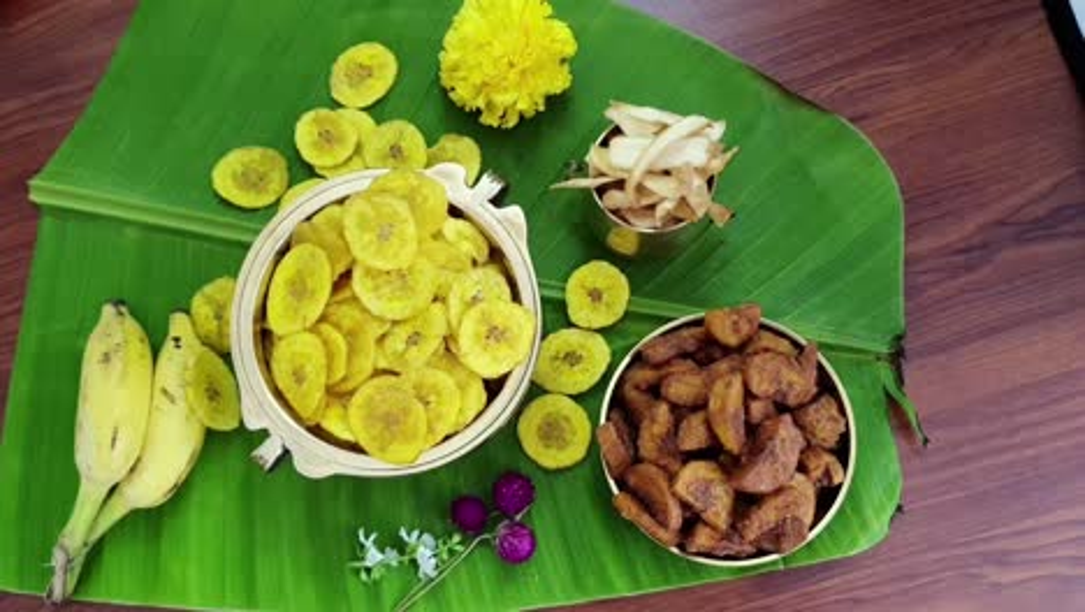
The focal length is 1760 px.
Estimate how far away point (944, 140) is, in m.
1.010
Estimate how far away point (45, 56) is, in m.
0.996
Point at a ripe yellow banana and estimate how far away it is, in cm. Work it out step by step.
Location: (105, 427)
Endpoints: (61, 599), (126, 307)
Span in the image = √((126 - 61)² + (599 - 307)²) = 299 px
True span ≈ 15.3 cm
Depth = focal length × true span / span in the image = 1760 × 15.3 / 299 = 90.1 cm
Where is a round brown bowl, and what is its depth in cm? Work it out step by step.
Location: (842, 453)
Endpoints: (629, 351), (842, 504)
Span in the image = √((842 - 629)² + (504 - 351)²) = 262 px
True span ≈ 13.6 cm
Depth = focal length × true span / span in the image = 1760 × 13.6 / 262 = 91.4 cm
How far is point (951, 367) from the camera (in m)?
0.980
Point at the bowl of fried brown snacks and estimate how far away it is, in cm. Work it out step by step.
Location: (726, 439)
Endpoints: (634, 348), (821, 529)
Span in the image = √((821 - 634)² + (529 - 348)²) = 260 px
True span ≈ 13.2 cm
Depth = focal length × true span / span in the image = 1760 × 13.2 / 260 = 89.4 cm
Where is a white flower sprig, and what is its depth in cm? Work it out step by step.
Location: (409, 555)
Endpoints: (348, 564), (462, 548)
Span in the image = √((462 - 348)² + (564 - 548)²) = 115 px
True span ≈ 6.0 cm
Depth = focal length × true span / span in the image = 1760 × 6.0 / 115 = 91.8 cm
